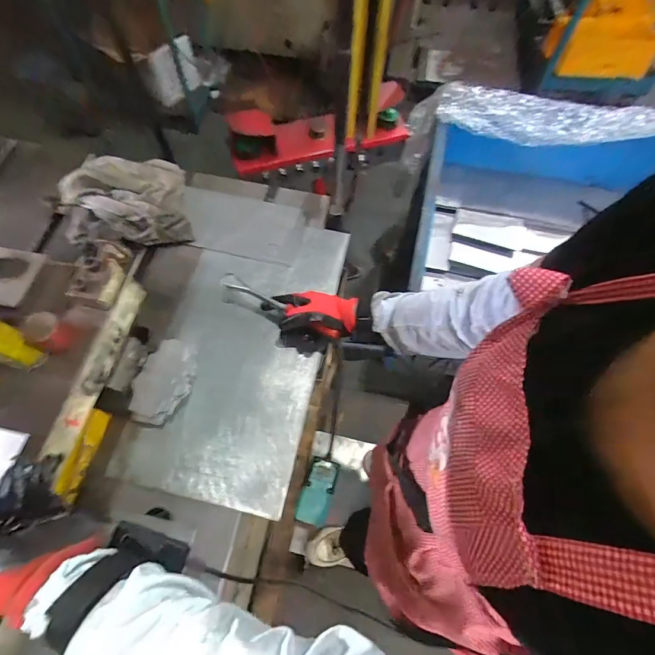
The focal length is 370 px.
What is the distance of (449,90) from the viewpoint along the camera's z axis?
1.429 metres

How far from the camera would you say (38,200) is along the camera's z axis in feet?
2.453

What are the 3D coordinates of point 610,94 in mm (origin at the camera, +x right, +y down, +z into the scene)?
(1627, -1340, 2125)

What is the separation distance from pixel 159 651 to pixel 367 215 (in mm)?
1941

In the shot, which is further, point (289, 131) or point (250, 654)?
point (289, 131)

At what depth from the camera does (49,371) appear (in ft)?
1.574

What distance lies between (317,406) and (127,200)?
2.959ft

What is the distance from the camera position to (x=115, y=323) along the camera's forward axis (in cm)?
51.2

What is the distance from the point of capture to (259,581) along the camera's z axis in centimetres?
109.0

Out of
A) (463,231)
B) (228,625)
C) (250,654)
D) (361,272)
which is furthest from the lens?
(361,272)

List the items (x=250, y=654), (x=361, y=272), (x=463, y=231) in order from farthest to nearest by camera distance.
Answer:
(x=361, y=272), (x=463, y=231), (x=250, y=654)

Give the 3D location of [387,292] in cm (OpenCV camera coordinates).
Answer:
(9.0, -5.2, 55.2)

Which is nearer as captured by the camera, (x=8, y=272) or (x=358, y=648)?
(x=358, y=648)

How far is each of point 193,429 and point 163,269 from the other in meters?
0.299

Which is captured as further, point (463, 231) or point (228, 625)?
point (463, 231)

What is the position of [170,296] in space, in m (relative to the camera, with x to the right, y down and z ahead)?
(-0.282, -0.056, 0.664)

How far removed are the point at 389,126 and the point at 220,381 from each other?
3.368 feet

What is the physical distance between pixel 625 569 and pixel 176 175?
833mm

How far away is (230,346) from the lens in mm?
606

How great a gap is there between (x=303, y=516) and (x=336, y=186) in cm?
108.9

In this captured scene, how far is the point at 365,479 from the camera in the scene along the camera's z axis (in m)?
1.290

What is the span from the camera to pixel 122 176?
0.695 m

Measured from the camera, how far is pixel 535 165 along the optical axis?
4.984 feet
